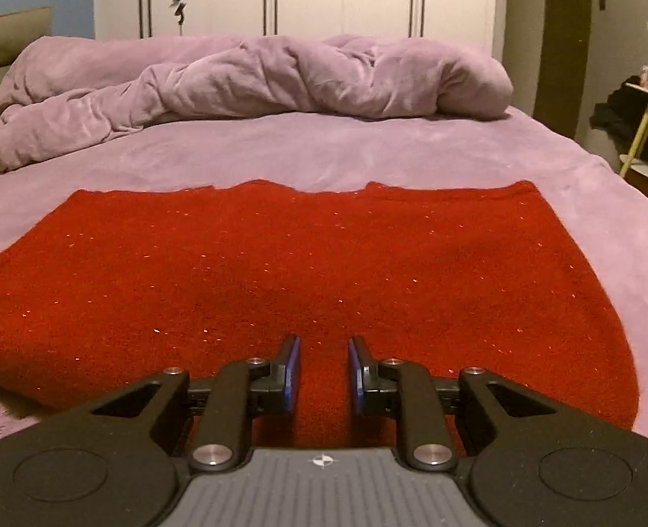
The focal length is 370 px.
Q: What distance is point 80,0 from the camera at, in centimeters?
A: About 151 centimetres.
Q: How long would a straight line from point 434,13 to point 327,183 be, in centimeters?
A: roughly 182 centimetres
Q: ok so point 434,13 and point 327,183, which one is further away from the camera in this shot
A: Point 434,13 sits farther back.
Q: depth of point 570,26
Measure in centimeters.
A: Estimated at 223 centimetres.
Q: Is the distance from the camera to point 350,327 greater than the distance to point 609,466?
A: Yes
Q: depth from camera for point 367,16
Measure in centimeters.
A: It's 168 centimetres away.
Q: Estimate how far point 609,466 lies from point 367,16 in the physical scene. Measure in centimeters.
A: I'd say 213 centimetres.
